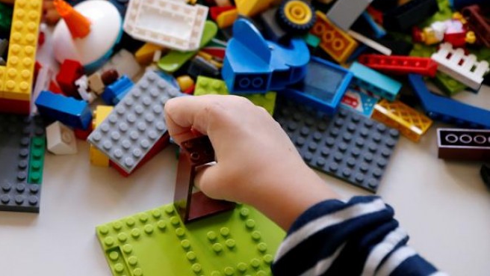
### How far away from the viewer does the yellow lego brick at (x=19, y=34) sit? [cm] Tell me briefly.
Approximately 60.4cm.

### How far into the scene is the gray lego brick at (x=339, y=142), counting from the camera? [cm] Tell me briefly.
Maybe 61.7cm.

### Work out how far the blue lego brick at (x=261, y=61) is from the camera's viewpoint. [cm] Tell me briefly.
Depth: 60.6cm.

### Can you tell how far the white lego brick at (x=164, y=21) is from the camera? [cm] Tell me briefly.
The white lego brick at (x=164, y=21) sits about 63.9cm away.

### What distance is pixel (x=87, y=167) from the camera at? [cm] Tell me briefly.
Pixel (x=87, y=167) sits about 60.4cm away.

